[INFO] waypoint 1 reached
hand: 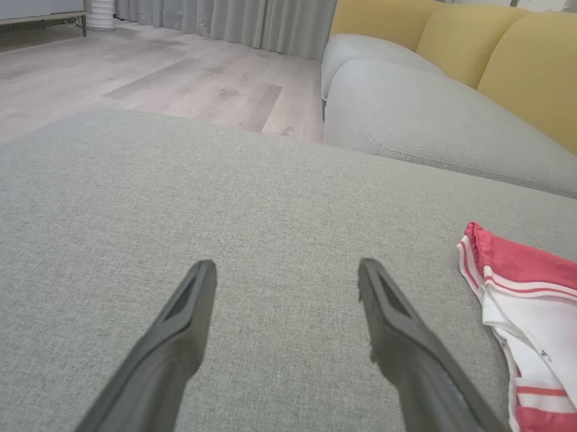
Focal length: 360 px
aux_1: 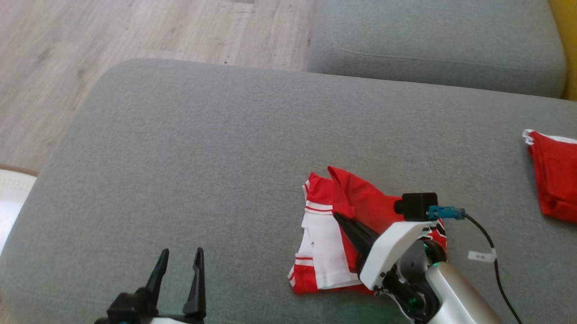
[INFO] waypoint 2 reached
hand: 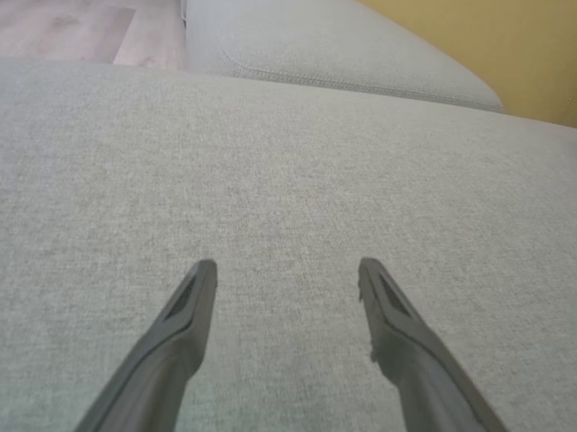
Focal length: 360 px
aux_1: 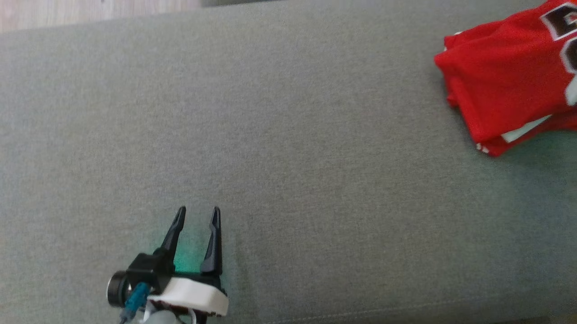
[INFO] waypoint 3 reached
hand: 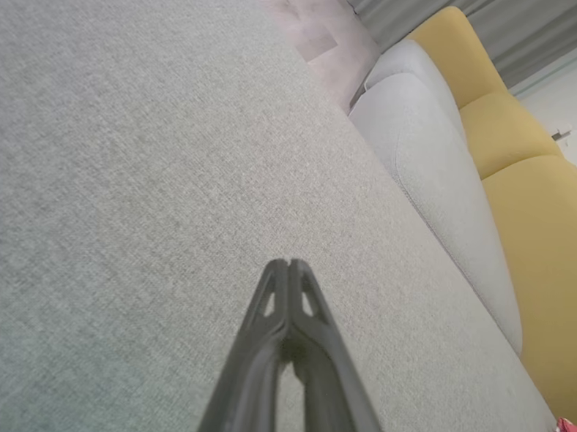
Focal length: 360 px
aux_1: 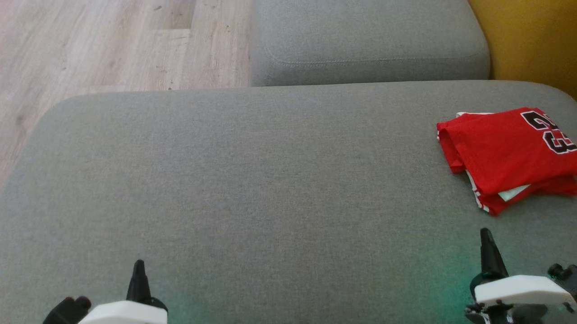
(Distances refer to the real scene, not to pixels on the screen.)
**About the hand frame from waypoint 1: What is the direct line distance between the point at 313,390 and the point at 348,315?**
5.7 cm.

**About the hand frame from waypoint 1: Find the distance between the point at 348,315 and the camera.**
22.4 cm.

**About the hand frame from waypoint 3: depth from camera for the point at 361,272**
24.7 cm.

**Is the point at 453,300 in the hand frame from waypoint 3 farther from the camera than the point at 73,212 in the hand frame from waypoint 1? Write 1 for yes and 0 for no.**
1

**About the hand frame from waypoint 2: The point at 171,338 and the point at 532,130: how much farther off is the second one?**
32.8 cm.

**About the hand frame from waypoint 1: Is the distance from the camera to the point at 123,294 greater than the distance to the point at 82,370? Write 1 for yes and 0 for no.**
1

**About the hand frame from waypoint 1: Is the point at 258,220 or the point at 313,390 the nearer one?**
The point at 313,390.

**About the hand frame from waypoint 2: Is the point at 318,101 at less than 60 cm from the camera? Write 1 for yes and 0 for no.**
1

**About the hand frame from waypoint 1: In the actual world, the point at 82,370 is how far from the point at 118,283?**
5.7 cm.

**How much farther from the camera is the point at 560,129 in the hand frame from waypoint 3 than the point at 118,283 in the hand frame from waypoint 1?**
193.3 cm.

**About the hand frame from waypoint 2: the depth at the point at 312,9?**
78.2 cm.

